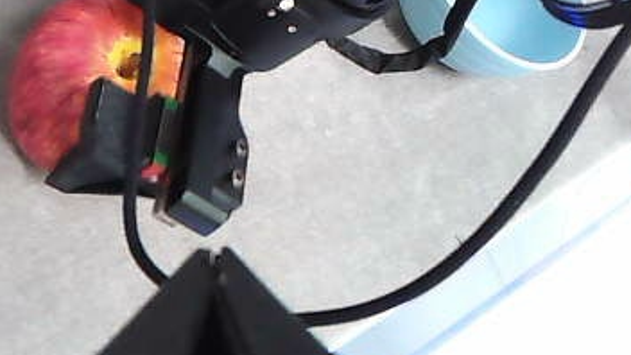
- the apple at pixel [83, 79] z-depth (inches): 13
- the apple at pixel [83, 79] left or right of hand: left
